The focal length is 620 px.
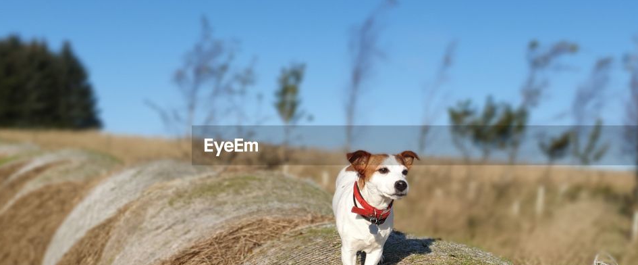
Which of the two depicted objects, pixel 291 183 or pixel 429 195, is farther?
pixel 429 195

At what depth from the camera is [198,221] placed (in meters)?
5.53

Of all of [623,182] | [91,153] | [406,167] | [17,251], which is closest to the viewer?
[406,167]

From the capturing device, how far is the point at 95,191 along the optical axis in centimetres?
807

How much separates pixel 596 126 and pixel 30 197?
2581 cm

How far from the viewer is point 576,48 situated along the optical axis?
22.4 meters

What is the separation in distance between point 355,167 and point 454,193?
18670mm

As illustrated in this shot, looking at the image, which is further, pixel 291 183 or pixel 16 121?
pixel 16 121

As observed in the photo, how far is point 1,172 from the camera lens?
12448mm

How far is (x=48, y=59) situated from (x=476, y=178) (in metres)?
54.4

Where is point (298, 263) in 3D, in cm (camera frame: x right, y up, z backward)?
(-13, -88, -415)

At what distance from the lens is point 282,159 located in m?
13.8

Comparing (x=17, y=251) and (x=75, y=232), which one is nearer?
(x=75, y=232)

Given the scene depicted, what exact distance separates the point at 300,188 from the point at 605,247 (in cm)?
1018

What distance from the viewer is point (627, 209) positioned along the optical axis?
23168 millimetres

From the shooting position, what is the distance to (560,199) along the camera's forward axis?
79.1 feet

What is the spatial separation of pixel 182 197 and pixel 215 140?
5697 mm

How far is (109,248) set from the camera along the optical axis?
626 centimetres

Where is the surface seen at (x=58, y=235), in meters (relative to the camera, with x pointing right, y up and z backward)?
(-3.40, -1.35, -8.14)

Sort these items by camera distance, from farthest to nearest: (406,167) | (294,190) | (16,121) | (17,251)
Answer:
(16,121), (17,251), (294,190), (406,167)

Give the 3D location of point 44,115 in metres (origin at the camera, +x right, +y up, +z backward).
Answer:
(-28.34, 1.77, -64.72)

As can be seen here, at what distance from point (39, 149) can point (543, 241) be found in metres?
11.2

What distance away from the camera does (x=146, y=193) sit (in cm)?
673
